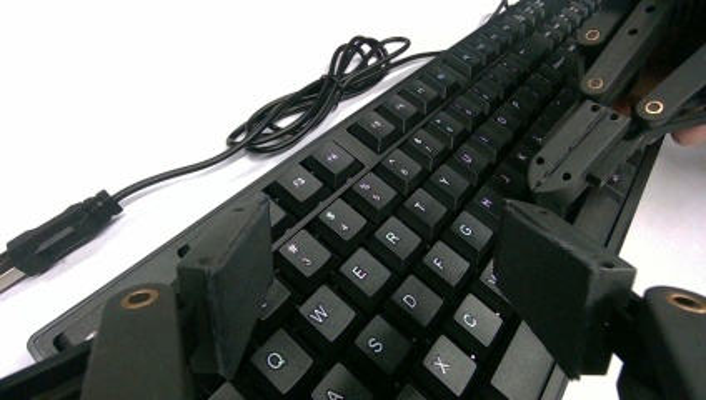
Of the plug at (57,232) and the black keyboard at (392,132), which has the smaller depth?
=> plug
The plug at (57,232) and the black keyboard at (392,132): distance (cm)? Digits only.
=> 13.3
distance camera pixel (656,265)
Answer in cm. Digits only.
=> 16.7
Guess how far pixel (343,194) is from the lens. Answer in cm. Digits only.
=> 14.2
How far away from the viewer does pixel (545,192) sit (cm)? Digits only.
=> 13.5
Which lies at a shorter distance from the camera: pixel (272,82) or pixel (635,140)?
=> pixel (635,140)
